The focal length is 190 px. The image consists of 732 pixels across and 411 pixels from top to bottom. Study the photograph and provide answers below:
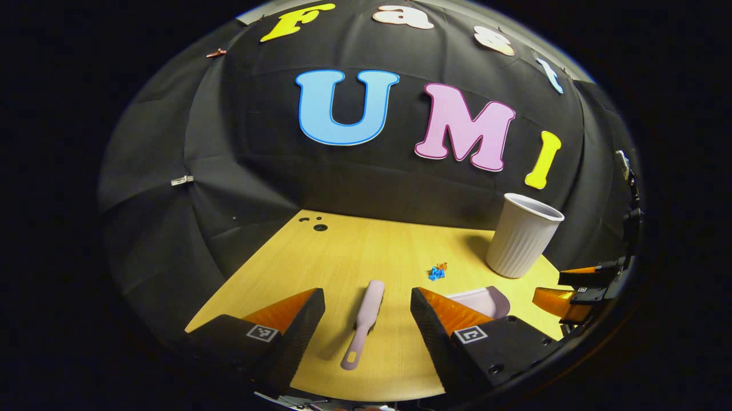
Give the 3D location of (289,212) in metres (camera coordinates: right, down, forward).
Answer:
(-0.295, 0.014, 0.658)

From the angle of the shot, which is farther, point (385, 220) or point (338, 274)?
point (385, 220)

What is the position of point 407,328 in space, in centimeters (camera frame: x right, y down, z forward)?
(8.0, 26.4, 27.7)

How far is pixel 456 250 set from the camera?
539 mm

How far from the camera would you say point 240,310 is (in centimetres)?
25.2

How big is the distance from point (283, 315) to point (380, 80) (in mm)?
582

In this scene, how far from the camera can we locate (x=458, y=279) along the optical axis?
41.4cm

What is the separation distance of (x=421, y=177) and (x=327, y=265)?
409 mm

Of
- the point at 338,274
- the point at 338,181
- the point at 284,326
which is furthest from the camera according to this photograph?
the point at 338,181

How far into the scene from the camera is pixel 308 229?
1.941 ft

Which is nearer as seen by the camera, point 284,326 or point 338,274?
point 284,326

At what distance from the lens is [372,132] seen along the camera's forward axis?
0.48 meters

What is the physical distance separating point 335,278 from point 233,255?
52.6cm

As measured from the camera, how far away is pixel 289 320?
0.296 feet

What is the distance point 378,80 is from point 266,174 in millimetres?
512

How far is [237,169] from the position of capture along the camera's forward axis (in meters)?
0.53

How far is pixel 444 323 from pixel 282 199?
66.9 centimetres

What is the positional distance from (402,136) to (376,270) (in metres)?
0.43

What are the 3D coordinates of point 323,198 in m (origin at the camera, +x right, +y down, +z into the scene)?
(-0.150, -0.040, 0.633)

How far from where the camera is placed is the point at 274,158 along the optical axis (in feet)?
1.79

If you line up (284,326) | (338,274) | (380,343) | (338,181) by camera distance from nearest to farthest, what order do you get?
(284,326) < (380,343) < (338,274) < (338,181)

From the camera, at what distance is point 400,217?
0.65 meters
